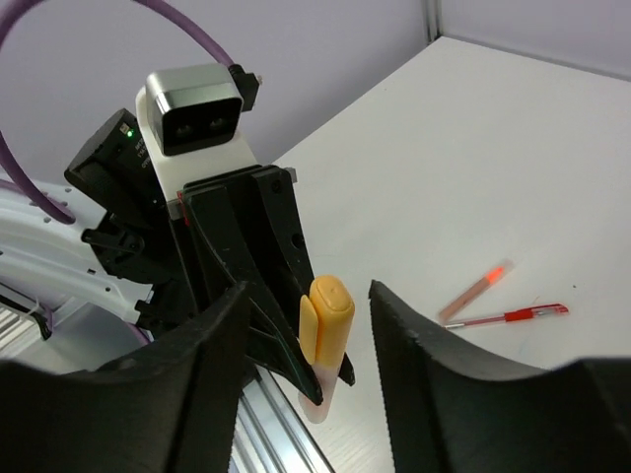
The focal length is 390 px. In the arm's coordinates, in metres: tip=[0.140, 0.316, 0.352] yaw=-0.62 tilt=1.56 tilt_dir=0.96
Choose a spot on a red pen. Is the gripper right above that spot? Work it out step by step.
Red pen: pixel (553, 309)
Where the gripper would land: (315, 301)
Gap right in the picture ≈ 0.175 m
Gap up in the picture ≈ 0.132 m (measured in the arm's xy plane; from this camera angle, the point appears below the landing spot)
Picture right, in the arm's axes = (cos(yaw), sin(yaw)) = (cos(-0.62), sin(-0.62)) = (0.814, -0.581)
Picture up, in the arm's axes = (-sin(yaw), cos(yaw)) = (0.581, 0.814)
Move = gap right × picture right + gap up × picture up = 0.175 × (0.814, -0.581) + 0.132 × (0.581, 0.814) = (0.219, 0.006) m
New position = tip + move = (0.140, 0.316) + (0.219, 0.006) = (0.359, 0.322) m
Distance to move = √(0.219² + 0.006²) = 0.219 m
Lined up (within 0.02 m)? 0.219 ≥ 0.02, so no
